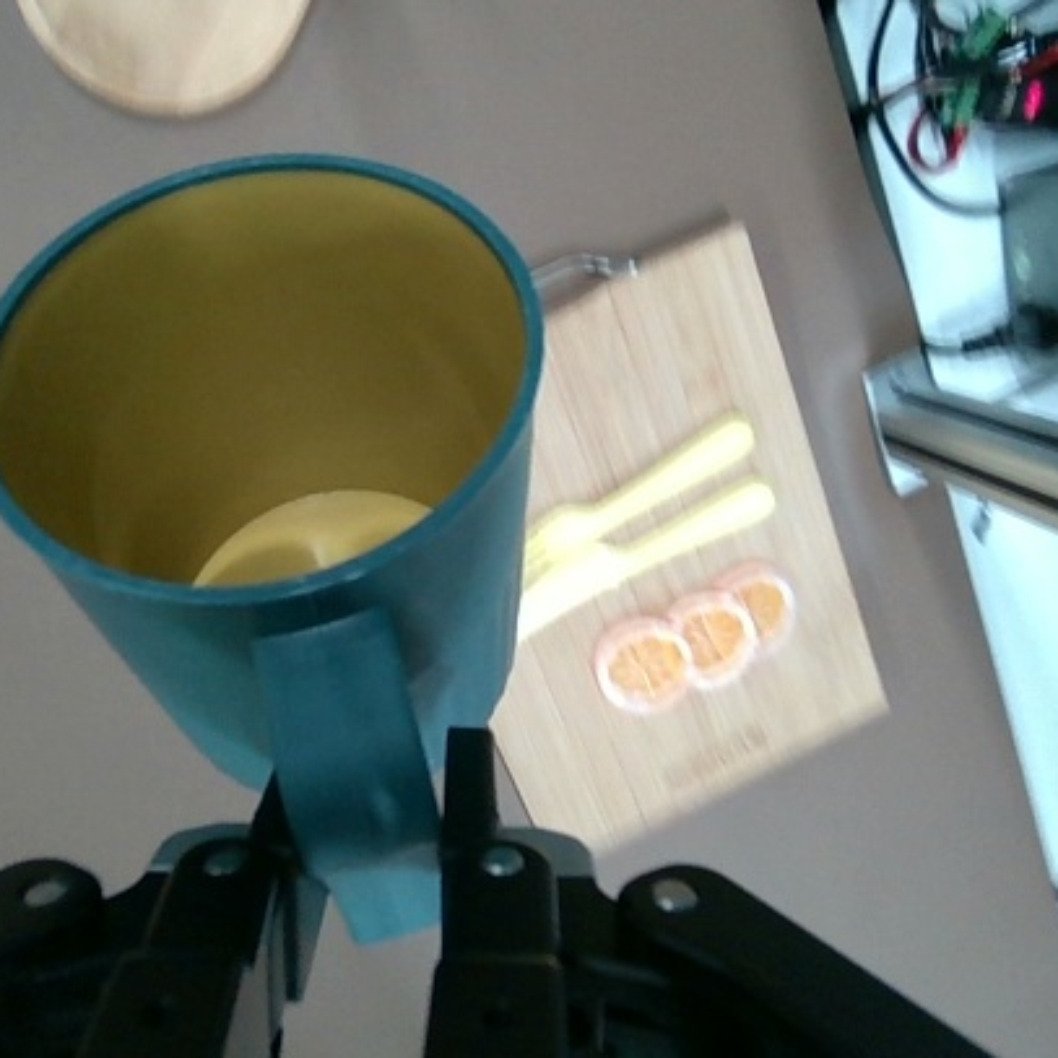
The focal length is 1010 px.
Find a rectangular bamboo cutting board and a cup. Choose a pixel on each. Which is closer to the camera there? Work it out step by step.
Rectangular bamboo cutting board: pixel (658, 354), depth ≈ 55.9 cm
Cup: pixel (248, 406), depth ≈ 19.3 cm
Compare the depths: 19.3 < 55.9
Answer: cup
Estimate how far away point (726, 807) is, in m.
0.659
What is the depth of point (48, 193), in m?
0.491
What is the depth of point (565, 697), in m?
0.600
